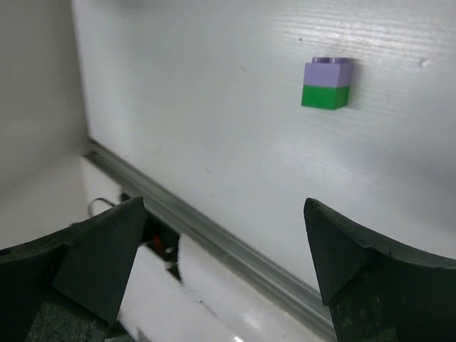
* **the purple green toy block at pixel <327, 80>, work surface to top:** 3.1 cm.
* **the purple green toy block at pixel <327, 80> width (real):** 4.1 cm.
